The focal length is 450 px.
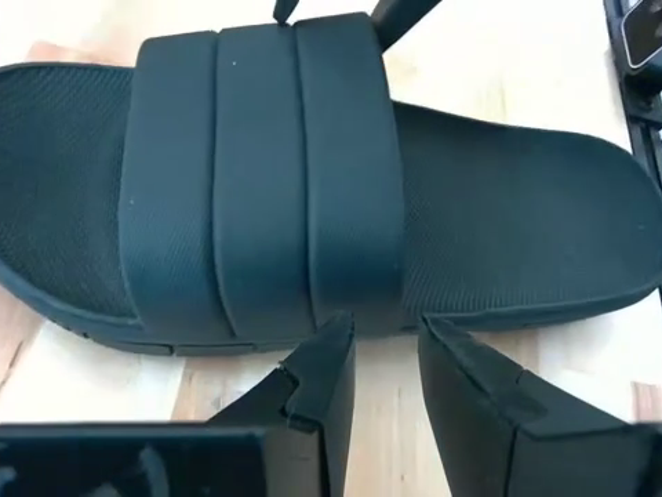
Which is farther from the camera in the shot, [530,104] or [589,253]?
[530,104]

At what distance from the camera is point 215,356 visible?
14.4cm

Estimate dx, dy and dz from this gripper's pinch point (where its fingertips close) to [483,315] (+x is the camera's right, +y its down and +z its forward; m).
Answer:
(0.036, 0.002, 0.035)

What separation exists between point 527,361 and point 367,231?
9.8 centimetres

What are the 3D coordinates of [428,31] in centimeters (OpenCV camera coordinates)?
(5.0, -11.1, 22.6)

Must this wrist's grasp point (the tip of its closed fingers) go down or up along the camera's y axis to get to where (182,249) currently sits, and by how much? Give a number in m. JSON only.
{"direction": "up", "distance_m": 0.020}

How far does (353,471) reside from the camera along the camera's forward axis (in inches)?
5.48

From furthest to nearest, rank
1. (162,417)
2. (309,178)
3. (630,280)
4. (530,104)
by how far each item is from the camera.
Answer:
(530,104) → (630,280) → (162,417) → (309,178)

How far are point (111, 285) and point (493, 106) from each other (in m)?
0.184

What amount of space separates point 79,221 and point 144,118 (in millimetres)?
39

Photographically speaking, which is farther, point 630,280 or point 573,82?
point 573,82

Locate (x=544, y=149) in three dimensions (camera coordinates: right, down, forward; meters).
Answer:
(0.087, -0.040, 0.179)

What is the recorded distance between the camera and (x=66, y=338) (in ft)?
0.451

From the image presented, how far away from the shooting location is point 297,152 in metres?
0.112

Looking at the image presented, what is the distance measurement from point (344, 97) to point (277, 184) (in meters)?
0.030

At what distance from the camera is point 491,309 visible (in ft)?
0.474

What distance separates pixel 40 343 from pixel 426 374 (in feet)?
0.377

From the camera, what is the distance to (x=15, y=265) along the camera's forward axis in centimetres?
11.9

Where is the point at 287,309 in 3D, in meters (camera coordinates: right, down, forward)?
(-0.011, 0.016, 0.114)

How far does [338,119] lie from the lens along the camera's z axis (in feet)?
0.378

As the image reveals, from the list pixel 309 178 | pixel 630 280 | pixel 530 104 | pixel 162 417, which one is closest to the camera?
pixel 309 178

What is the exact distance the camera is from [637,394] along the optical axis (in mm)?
167

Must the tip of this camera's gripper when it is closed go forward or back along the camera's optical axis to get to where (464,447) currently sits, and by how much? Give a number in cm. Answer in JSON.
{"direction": "back", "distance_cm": 3.6}

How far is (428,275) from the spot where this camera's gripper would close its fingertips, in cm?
4.2

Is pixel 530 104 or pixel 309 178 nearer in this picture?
pixel 309 178

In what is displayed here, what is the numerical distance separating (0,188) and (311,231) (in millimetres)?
89

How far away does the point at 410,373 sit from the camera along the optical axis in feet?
0.509
